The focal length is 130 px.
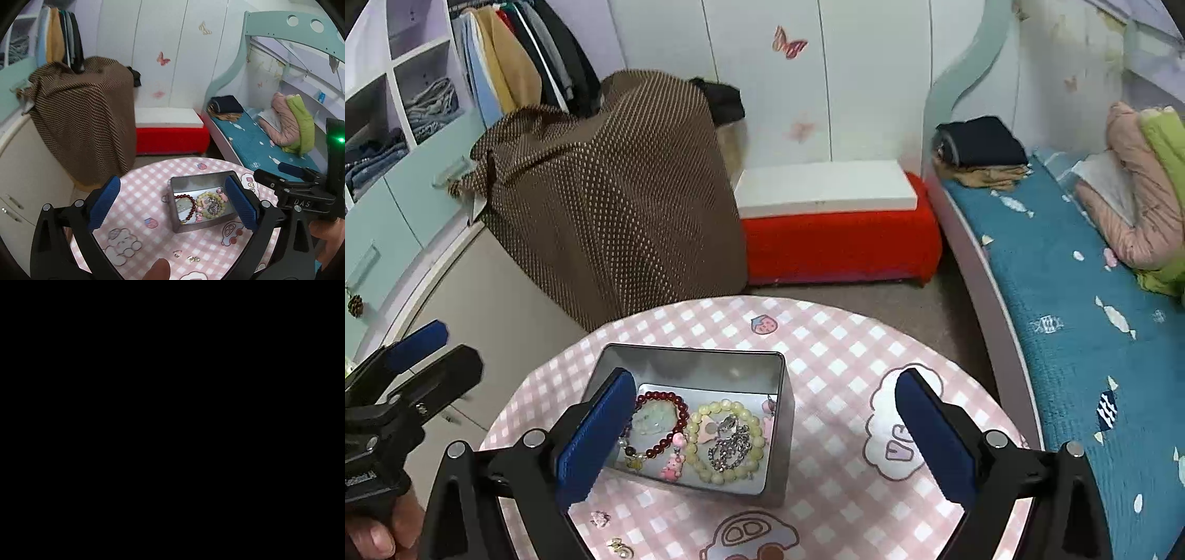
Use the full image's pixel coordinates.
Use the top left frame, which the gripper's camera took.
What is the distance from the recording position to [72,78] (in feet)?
1.544

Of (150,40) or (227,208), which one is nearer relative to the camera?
(227,208)

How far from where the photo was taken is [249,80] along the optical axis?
126.5cm

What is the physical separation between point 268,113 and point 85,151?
5.285 ft

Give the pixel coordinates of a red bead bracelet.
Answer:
(188,196)

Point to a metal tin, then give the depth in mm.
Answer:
[205,224], 187 mm

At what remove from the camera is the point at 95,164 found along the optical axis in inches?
23.19

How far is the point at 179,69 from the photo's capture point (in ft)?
3.688

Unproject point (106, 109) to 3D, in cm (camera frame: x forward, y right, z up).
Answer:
(47.4, -26.5, 11.7)

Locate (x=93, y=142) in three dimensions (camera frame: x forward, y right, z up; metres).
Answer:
(0.522, -0.360, -0.016)

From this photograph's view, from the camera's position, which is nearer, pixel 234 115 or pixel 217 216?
pixel 217 216

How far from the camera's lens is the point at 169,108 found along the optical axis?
1.343 meters

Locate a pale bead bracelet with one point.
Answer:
(210,206)

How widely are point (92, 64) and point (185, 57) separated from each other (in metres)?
0.809

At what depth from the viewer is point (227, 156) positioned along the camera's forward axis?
985 mm

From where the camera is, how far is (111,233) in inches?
7.20

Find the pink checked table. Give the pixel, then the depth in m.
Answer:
(138, 189), 0.275 m

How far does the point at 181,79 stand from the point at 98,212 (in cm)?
128.8

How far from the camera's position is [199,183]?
0.872 feet

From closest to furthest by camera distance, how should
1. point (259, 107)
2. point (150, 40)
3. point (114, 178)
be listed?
point (114, 178)
point (150, 40)
point (259, 107)

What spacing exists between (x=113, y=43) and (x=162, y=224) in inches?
49.88
